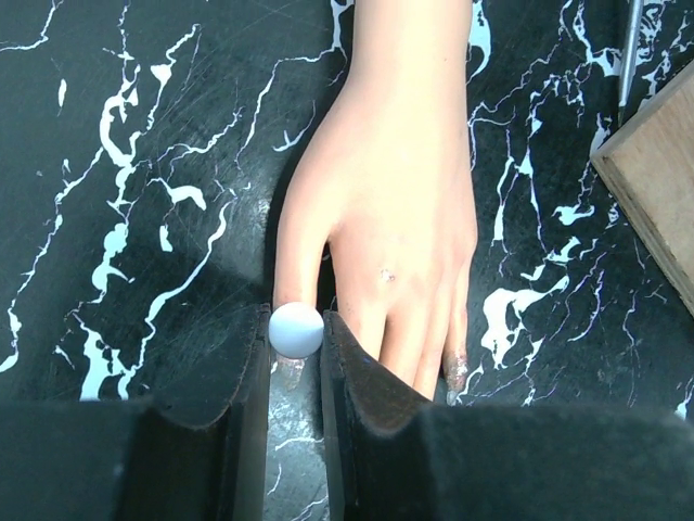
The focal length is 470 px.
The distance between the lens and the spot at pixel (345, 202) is 0.174 metres.
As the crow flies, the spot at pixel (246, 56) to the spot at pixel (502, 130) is 0.122 metres.
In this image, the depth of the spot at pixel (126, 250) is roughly 0.184 metres.
